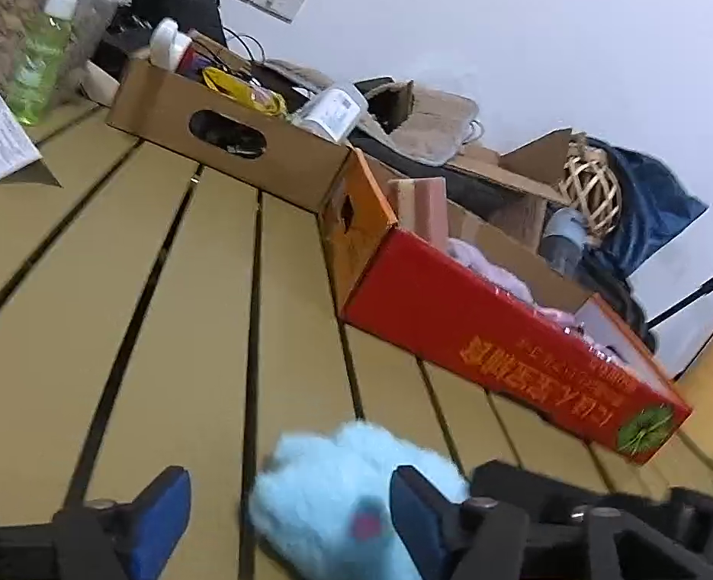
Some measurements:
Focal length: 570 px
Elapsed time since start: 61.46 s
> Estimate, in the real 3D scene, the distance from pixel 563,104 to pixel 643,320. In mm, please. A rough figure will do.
614 millimetres
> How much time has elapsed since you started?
61.46 s have elapsed since the start.
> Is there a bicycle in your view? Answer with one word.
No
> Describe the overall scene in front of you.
A fluffy light blue object sits near my gripper on a tan slatted surface with dark gaps. Behind it are open cardboard boxes filled with assorted items, including bottles and fabric. A pale wall is in the background.
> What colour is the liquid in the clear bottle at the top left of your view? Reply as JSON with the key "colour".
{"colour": "green"}
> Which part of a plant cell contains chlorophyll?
The chloroplasts
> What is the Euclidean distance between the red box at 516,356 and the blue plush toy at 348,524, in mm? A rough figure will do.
247 millimetres
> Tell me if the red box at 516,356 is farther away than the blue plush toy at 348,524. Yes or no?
Yes
